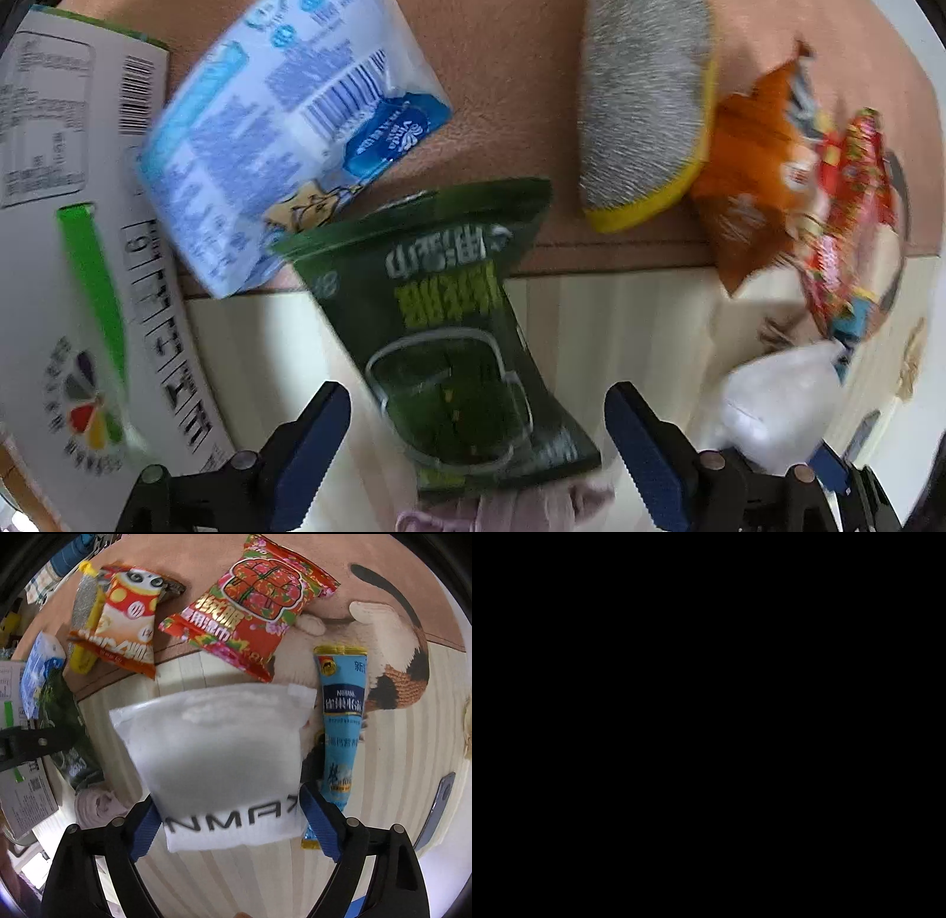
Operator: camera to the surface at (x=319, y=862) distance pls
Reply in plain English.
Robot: Roughly 18.6 centimetres from the viewpoint.
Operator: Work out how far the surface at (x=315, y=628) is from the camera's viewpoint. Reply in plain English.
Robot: It's about 13.7 centimetres away.
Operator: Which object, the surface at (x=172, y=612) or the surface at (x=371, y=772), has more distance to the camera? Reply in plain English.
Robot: The surface at (x=371, y=772) is farther.
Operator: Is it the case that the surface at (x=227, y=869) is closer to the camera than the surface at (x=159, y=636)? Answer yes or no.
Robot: no
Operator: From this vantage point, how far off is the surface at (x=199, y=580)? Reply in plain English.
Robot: 13.3 centimetres or so.
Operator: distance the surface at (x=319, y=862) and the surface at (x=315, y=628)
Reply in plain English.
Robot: About 28.4 centimetres apart.
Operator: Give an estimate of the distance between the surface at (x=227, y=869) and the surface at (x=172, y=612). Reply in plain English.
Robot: ~30.3 centimetres
